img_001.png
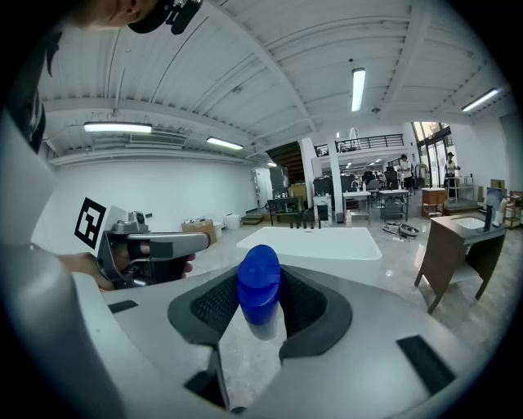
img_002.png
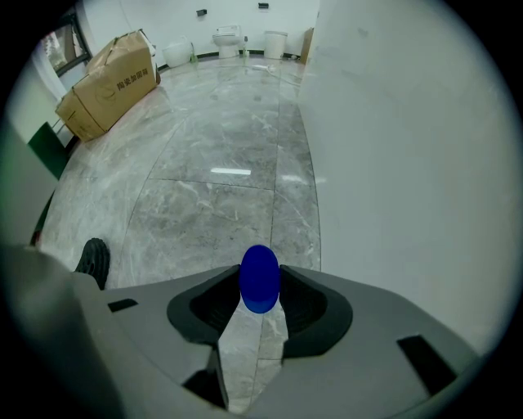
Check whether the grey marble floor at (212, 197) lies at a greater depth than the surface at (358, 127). Yes.
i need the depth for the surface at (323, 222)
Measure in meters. 0.27 m.
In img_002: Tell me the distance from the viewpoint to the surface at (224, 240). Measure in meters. 0.25 m.
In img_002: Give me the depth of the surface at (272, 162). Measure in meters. 0.34 m.
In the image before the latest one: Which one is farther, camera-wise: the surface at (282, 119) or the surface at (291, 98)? The surface at (282, 119).
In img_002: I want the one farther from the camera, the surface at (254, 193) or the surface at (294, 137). The surface at (294, 137).
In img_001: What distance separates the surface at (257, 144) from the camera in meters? 3.33 m.
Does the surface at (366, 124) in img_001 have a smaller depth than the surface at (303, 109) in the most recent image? No.
